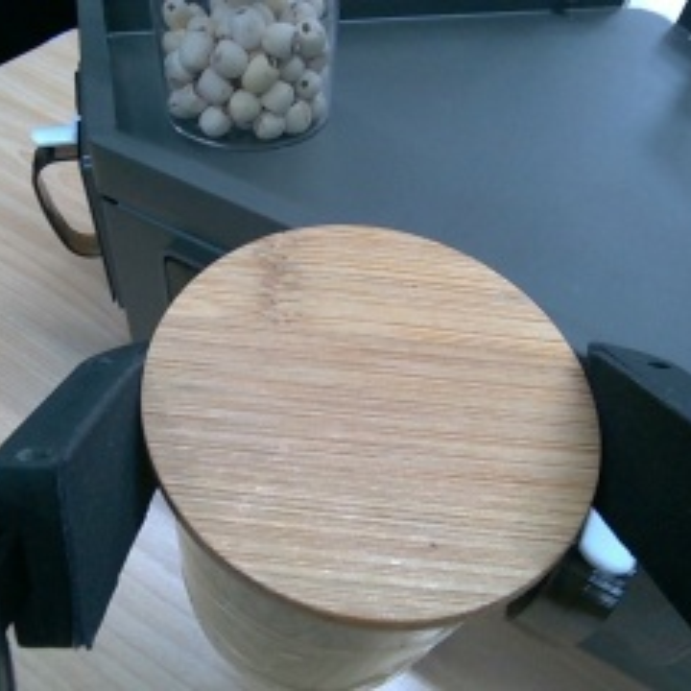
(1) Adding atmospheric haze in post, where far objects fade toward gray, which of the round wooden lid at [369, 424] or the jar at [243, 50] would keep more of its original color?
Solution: the round wooden lid
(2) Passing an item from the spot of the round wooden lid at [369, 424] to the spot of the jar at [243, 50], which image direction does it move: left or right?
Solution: left
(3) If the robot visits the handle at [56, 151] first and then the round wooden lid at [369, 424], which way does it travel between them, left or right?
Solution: right
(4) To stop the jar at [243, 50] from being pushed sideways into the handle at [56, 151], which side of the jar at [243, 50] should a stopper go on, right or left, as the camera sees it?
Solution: left
